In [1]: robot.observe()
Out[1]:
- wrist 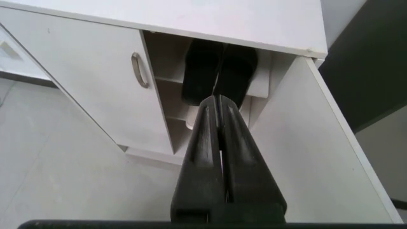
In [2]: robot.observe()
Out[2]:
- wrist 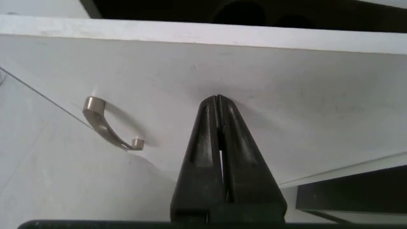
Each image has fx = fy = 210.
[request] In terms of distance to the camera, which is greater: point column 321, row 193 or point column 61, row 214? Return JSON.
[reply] {"estimate": "point column 61, row 214"}
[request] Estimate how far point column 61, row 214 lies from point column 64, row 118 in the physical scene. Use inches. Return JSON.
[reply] {"estimate_in": 14.4}
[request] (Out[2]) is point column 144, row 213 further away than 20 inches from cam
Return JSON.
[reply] {"estimate": true}
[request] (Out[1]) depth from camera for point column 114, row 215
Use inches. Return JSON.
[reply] {"estimate_in": 32.5}
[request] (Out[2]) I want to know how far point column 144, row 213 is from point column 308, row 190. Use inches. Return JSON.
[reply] {"estimate_in": 23.3}
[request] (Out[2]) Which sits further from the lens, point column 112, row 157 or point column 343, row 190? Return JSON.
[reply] {"estimate": "point column 112, row 157"}
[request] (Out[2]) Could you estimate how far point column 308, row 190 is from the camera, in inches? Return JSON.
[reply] {"estimate_in": 28.3}
